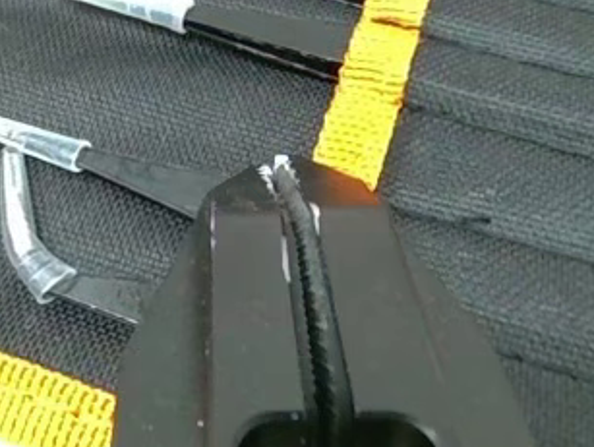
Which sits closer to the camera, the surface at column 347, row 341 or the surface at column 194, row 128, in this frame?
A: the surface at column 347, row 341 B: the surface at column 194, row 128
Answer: A
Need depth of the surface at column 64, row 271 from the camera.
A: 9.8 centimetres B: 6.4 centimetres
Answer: A
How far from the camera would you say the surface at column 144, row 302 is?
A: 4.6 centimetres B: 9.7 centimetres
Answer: B
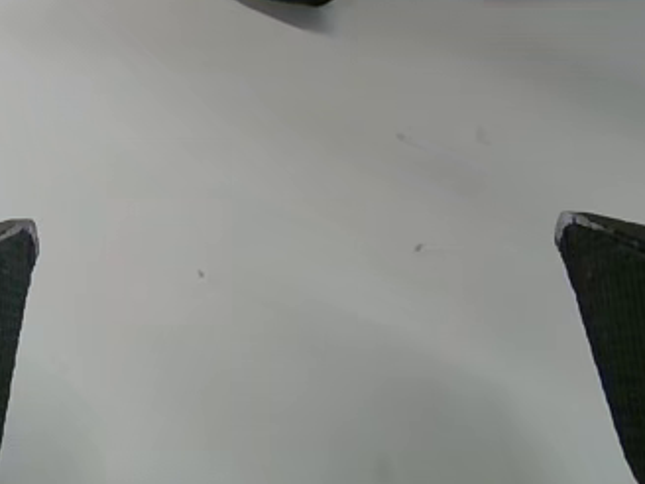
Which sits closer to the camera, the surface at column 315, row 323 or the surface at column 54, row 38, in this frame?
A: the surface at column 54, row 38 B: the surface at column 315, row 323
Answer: B
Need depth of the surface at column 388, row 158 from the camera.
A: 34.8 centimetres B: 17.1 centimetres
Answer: B
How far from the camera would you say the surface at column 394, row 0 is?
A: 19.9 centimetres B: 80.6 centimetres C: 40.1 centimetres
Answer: A
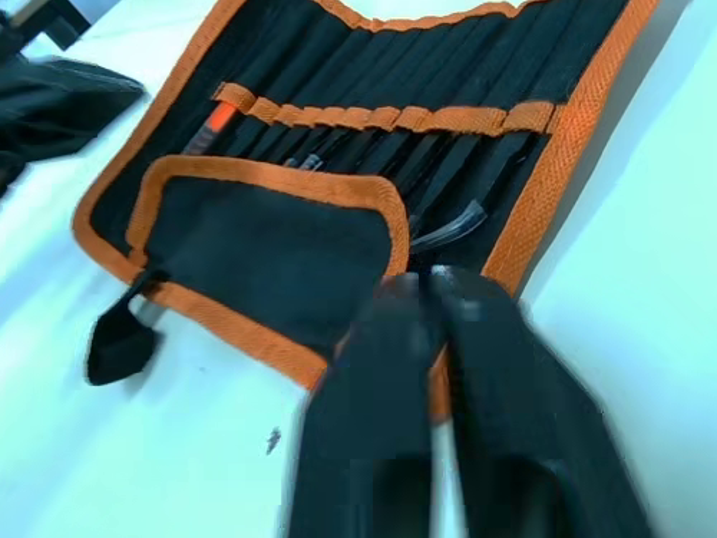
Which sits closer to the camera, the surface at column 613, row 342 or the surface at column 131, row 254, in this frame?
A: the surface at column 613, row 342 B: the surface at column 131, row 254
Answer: A
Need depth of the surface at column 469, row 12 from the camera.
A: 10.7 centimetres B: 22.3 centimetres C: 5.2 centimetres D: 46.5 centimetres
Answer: B
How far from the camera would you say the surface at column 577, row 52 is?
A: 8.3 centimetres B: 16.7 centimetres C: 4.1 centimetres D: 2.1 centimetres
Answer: B
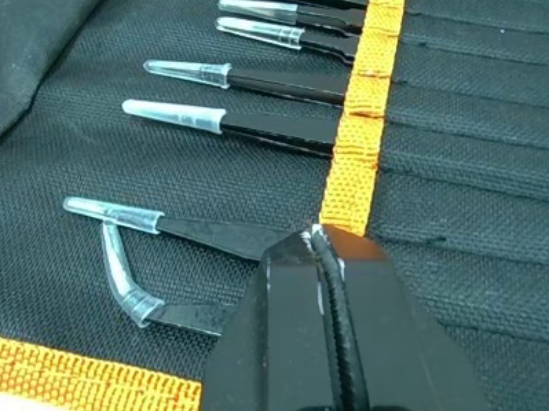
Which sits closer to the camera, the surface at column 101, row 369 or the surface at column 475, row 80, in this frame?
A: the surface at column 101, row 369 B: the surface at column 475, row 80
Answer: A
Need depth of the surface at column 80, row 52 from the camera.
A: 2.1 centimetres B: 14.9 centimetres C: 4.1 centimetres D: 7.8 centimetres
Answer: B
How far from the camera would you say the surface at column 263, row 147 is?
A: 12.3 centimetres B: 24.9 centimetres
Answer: A
